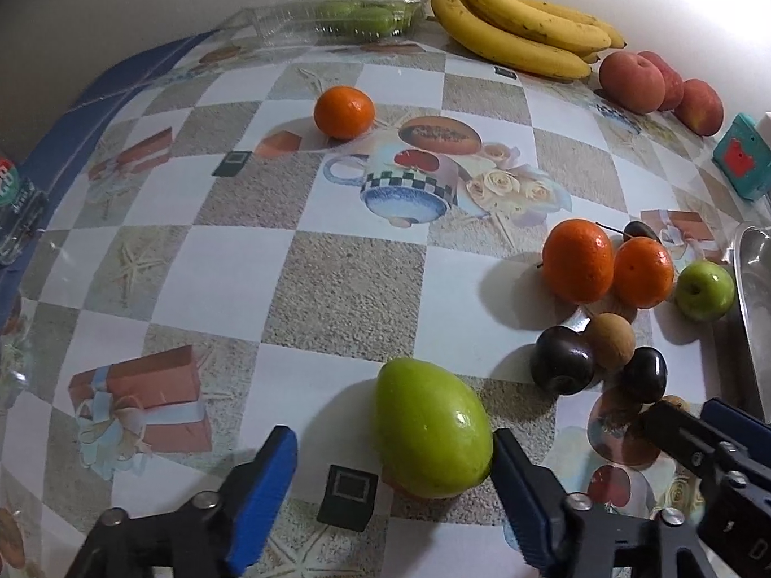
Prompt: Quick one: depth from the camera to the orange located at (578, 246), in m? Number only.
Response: 0.127

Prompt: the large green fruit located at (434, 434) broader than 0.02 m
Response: Yep

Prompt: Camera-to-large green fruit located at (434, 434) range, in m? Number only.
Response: 0.101

